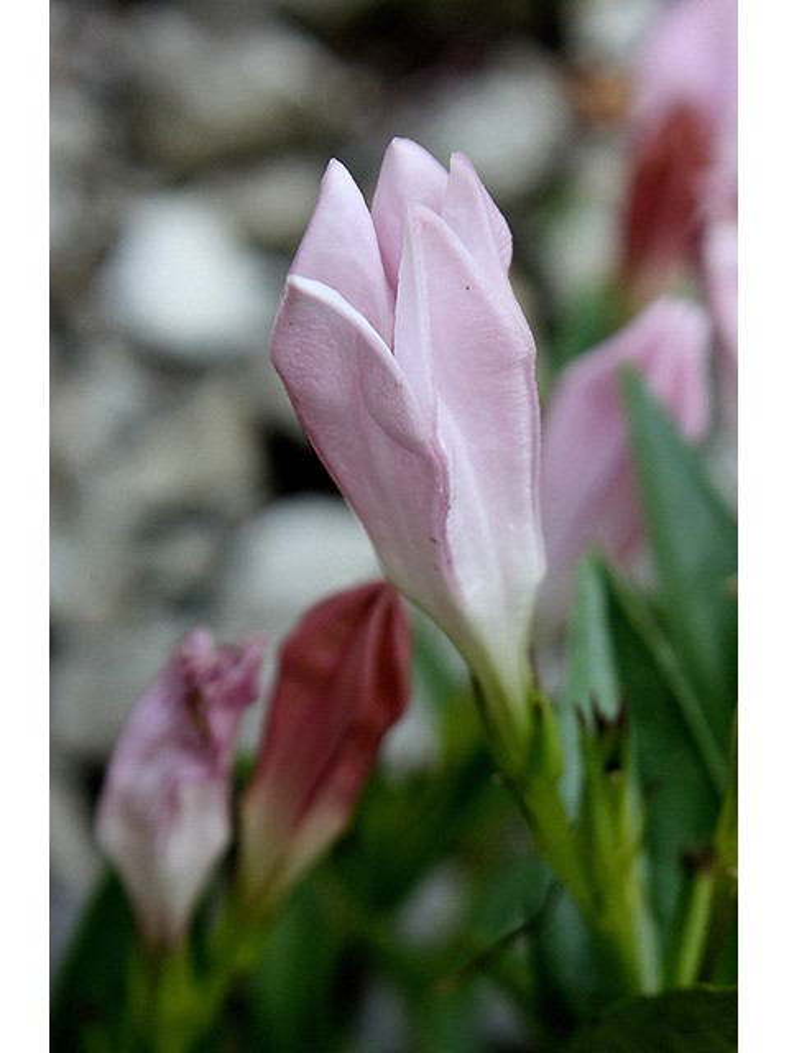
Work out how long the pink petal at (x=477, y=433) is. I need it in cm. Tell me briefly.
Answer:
3.0 centimetres end to end.
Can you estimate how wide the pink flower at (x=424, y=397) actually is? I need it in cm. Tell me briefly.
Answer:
Roughly 1.5 centimetres.
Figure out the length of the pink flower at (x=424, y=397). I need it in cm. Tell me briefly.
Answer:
About 3.8 centimetres, I think.
